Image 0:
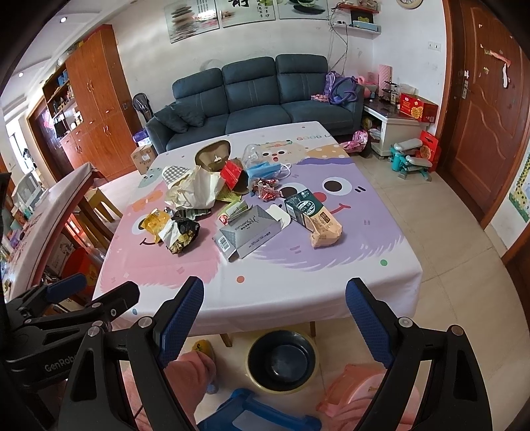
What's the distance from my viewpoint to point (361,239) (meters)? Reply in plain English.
Depth: 0.35 m.
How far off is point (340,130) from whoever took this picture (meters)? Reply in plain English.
Point (340,130) sits about 1.75 m away.
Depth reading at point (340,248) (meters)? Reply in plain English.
Depth: 0.34 m.
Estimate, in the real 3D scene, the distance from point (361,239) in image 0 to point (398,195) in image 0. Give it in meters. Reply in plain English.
Around 1.37 m.
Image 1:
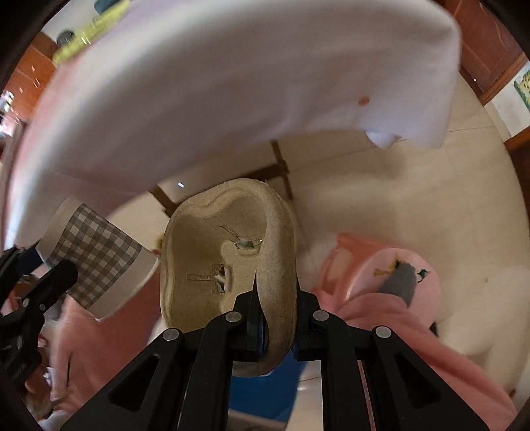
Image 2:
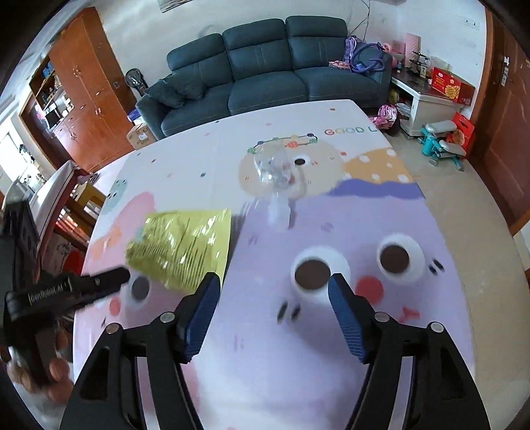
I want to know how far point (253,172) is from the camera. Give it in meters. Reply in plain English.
0.30 m, roughly.
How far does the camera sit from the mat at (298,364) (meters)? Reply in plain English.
Estimated at 0.17 m.
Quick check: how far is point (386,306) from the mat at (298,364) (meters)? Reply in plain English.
The distance is about 0.11 m.
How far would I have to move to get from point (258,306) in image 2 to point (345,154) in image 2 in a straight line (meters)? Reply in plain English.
Just about 0.26 m.
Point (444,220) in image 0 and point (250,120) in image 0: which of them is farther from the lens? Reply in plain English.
Point (250,120) in image 0 is further away.
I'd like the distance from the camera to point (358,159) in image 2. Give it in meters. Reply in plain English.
Depth: 0.29 m.
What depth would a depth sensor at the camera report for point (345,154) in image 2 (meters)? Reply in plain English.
Depth: 0.30 m.
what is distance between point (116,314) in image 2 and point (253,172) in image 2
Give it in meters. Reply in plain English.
Roughly 0.31 m in a straight line.
